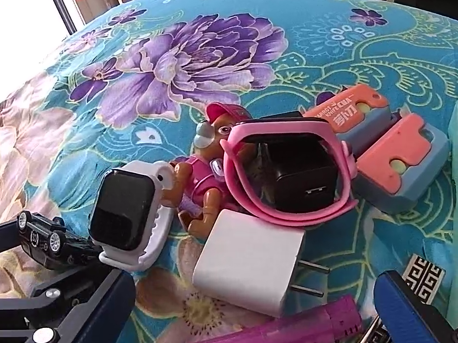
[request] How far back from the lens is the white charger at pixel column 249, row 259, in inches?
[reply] 5.1
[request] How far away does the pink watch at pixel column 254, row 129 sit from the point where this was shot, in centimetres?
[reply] 13.3
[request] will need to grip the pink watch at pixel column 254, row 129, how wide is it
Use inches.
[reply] 2.4
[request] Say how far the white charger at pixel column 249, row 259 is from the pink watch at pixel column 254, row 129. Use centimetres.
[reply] 5.8
